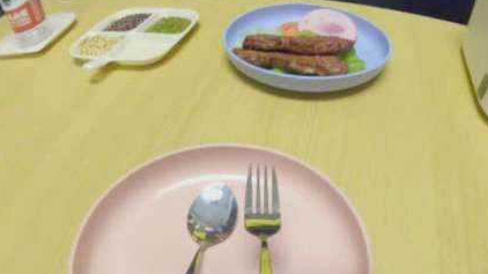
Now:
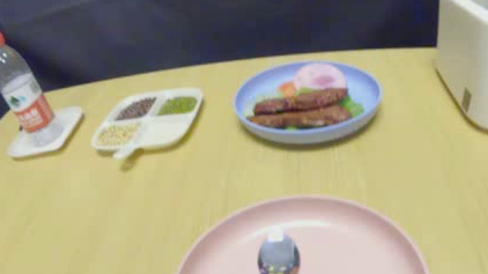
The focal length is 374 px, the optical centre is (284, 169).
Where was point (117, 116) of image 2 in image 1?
[105, 26]
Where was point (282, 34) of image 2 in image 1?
out of view
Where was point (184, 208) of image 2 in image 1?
[132, 138]
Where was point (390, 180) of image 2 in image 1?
[368, 153]
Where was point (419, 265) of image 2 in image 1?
[364, 262]
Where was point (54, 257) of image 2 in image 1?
out of view
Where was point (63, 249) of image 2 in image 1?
[3, 161]
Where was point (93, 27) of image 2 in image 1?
out of view
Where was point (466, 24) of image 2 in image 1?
out of view
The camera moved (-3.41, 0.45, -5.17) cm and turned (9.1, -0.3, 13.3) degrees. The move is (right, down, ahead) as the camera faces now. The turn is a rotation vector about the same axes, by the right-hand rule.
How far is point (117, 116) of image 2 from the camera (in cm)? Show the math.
Match in image 1: (105, 26)
Lens distortion: too large to triangulate
Depth ≈ 53.1 cm
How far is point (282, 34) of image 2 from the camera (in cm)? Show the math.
Match in image 1: out of view, so can't triangulate
Depth ≈ 73.8 cm
